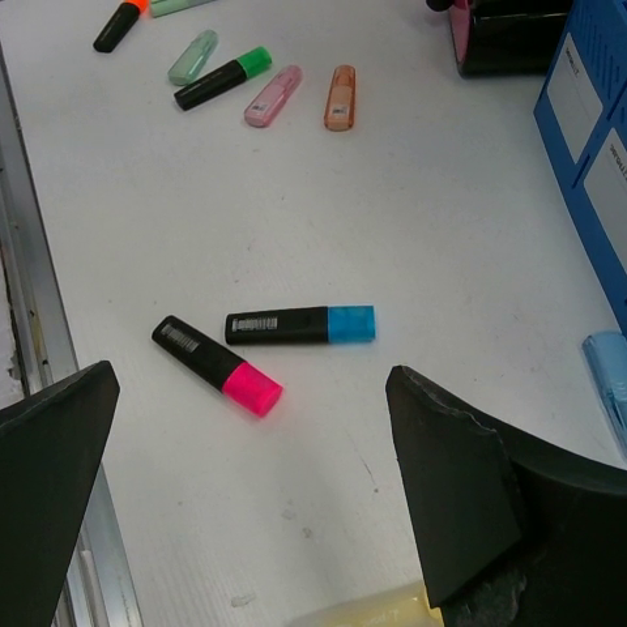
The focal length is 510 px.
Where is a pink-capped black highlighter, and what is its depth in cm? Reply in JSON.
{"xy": [217, 366], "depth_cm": 34.6}
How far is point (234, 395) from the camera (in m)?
0.34
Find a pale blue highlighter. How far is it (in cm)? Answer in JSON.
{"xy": [625, 416], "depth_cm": 30.1}
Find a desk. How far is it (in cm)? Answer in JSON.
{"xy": [115, 209], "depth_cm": 45.6}
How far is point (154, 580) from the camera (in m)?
0.30
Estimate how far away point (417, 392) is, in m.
0.12
